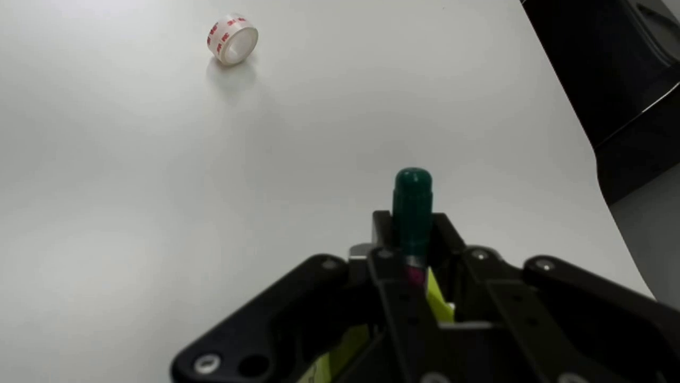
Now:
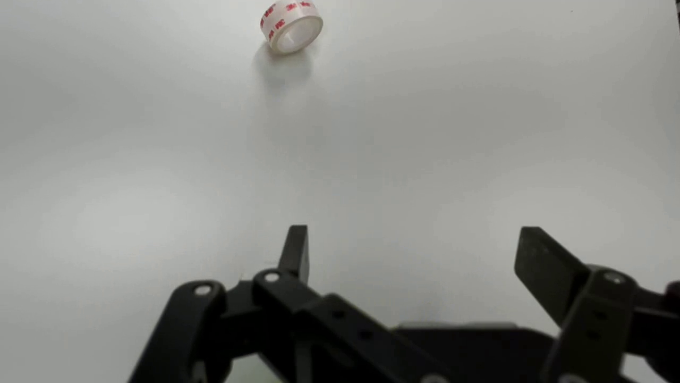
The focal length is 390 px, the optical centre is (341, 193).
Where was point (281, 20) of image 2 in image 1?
[226, 33]
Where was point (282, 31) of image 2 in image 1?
[227, 43]
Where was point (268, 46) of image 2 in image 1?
[216, 59]
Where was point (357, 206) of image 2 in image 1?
[322, 172]
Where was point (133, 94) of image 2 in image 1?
[110, 112]
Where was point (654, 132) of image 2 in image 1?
[534, 87]
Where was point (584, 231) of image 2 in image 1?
[503, 165]
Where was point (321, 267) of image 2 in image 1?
[306, 223]
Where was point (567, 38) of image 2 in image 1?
[449, 28]
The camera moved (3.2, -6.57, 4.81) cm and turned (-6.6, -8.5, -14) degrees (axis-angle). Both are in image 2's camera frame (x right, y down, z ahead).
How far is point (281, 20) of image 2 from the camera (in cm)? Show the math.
Same point in image 1: (226, 33)
Lens distortion: small
Without the rotation = (226, 33) rotated by (6.6, 8.5, 14) degrees = (330, -34)
Shift in y = -34 - 20 = -54 px
Pixels from centre = -34 - 193 = -227 px
Depth = (focal length × move down - pixels from centre × move ahead) / shift = (390 × (-6.57) - (-227) × 4.81) / (-54) = (-2562.3 - (-1091.87)) / (-54) = -1470.43 / (-54) = 27.2 cm
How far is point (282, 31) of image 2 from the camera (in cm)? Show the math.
Same point in image 1: (227, 43)
Lens distortion: small
Without the rotation = (227, 43) rotated by (6.6, 8.5, 14) degrees = (328, -24)
Shift in y = -24 - 31 = -55 px
Pixels from centre = -24 - 193 = -217 px
Depth = (focal length × move down - pixels from centre × move ahead) / shift = (390 × (-6.57) - (-217) × 4.81) / (-55) = (-2562.3 - (-1043.77)) / (-55) = -1518.53 / (-55) = 27.6 cm
